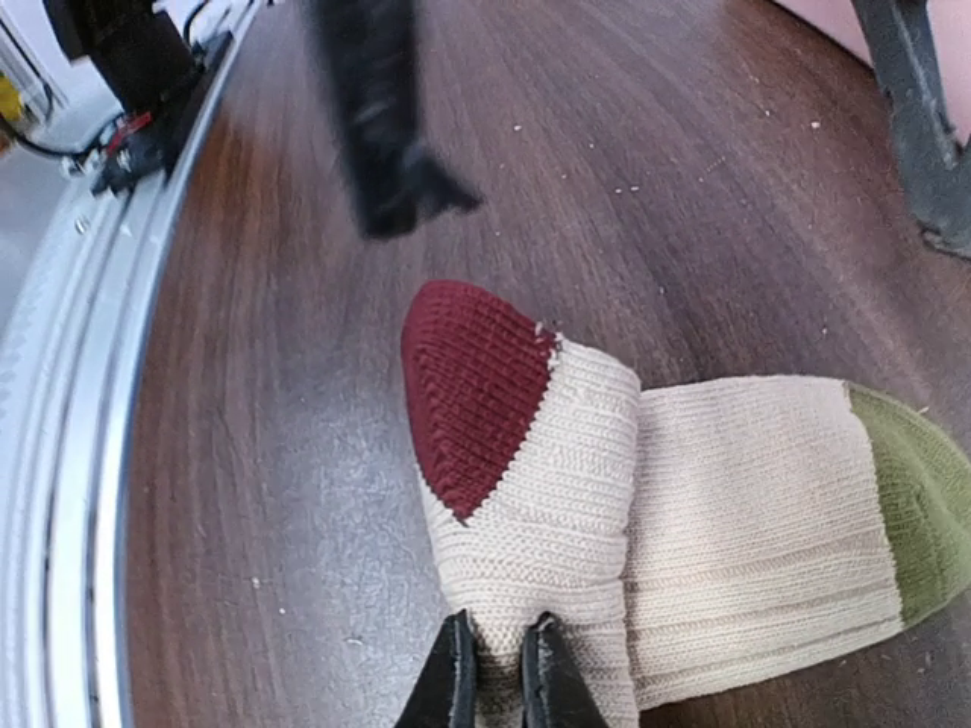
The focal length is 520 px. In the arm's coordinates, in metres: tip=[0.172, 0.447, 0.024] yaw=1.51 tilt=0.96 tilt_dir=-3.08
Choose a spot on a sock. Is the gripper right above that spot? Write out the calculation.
Sock: at (524, 416)
Going straight down, the gripper lands at: (501, 636)
Gap right in the image: about 0.008 m
Gap up in the image: about 0.040 m
Image right, in the arm's axes = (cos(yaw), sin(yaw)) = (cos(1.51), sin(1.51)) = (0.061, 0.998)
Image up, in the arm's axes = (-sin(yaw), cos(yaw)) = (-0.998, 0.061)
Move = gap right * image right + gap up * image up = 0.008 * (0.061, 0.998) + 0.040 * (-0.998, 0.061) = (-0.039, 0.010) m
Goal = tip + move = (0.172, 0.447) + (-0.039, 0.010) = (0.133, 0.457) m
Distance to move = sqrt((-0.039)^2 + 0.010^2) = 0.040 m
Lined up (within 0.02 m)? 0.040 >= 0.02, so no
